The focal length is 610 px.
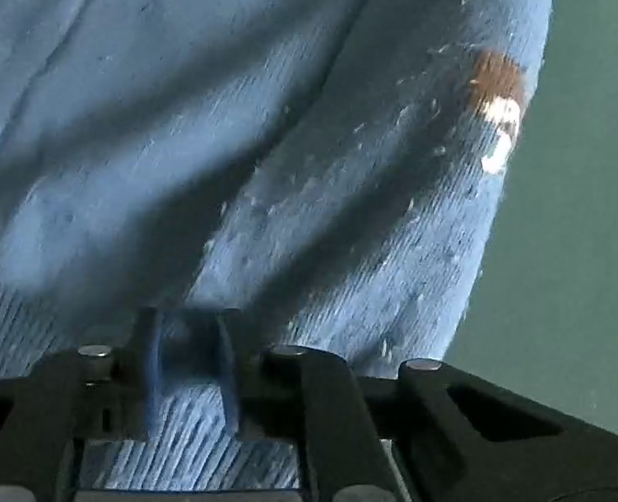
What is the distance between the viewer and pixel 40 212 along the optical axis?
17.1 centimetres

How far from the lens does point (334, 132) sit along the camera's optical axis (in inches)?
6.52

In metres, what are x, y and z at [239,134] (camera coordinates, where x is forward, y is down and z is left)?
(0.183, -0.036, 0.021)

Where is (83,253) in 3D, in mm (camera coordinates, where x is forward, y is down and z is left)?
(171, 2, 66)

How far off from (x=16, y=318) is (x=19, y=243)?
0.92 inches

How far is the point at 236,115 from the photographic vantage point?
0.19 metres

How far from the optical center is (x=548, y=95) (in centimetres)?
18.5

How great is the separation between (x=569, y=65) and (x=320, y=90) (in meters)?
0.09

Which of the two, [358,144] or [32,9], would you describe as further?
[32,9]

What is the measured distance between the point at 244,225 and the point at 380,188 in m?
0.03

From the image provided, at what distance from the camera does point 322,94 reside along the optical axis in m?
0.18

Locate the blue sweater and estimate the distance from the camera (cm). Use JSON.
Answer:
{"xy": [190, 34], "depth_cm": 21.0}

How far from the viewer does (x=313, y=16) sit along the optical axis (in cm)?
20.4

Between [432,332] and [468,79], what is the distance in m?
0.07

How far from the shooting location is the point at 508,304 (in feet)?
0.53

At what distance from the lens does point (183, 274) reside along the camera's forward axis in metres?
0.16

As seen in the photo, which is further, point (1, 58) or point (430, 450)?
point (1, 58)

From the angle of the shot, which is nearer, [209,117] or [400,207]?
[400,207]
